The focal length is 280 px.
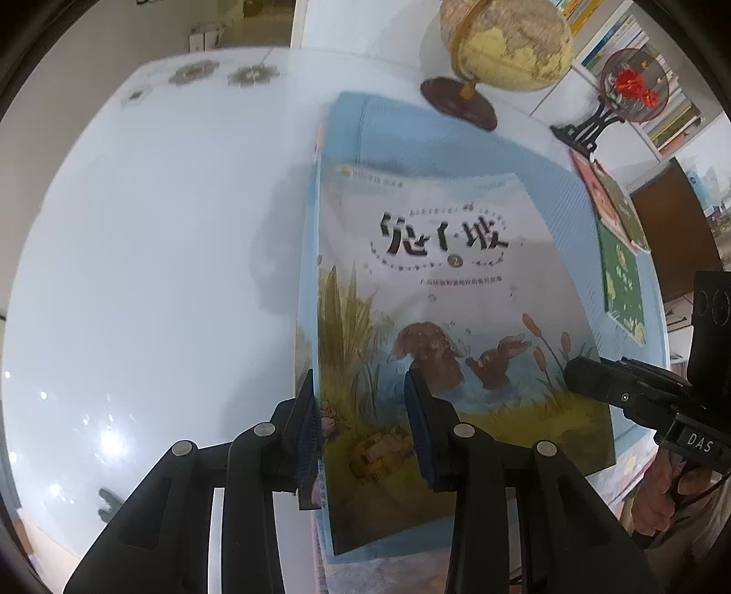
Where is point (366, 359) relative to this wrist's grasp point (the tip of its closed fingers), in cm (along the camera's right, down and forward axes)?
(0.2, -1.0, -0.8)

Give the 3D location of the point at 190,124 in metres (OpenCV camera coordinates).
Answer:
(-0.201, -0.210, 0.231)

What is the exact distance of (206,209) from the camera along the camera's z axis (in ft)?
0.68

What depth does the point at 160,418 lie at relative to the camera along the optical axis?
15.3 centimetres

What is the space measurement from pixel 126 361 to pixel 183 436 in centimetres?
7.5

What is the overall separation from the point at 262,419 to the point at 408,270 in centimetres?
13.7

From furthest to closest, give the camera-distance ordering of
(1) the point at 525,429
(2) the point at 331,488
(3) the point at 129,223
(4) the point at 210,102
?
(4) the point at 210,102, (3) the point at 129,223, (1) the point at 525,429, (2) the point at 331,488

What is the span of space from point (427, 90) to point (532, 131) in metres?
0.25

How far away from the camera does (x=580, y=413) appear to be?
112 mm

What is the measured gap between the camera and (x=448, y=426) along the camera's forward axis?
76mm

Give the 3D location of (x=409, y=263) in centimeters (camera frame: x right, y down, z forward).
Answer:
(2.6, -2.3, 15.5)

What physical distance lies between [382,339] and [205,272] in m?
0.15

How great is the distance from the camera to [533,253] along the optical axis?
159 mm

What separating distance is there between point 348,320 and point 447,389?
2.21 inches

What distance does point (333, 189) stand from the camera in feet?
0.54

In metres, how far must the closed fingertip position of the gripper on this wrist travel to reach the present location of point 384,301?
0.04

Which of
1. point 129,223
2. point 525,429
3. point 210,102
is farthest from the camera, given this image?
point 210,102

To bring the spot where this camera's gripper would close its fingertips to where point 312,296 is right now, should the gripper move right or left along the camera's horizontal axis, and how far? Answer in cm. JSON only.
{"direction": "left", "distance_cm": 2.3}

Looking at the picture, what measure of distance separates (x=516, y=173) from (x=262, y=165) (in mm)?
319

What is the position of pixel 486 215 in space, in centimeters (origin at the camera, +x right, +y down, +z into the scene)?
(8.5, -6.1, 17.3)

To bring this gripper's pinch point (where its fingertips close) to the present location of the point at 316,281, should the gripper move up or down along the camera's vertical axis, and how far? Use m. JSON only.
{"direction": "up", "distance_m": 0.045}

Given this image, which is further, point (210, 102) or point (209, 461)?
point (210, 102)

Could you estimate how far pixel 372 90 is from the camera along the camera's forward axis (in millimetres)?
310

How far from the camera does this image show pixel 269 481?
6.2 cm

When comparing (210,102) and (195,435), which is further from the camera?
(210,102)

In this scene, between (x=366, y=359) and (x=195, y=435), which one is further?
(x=195, y=435)

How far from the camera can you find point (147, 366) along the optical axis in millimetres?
161
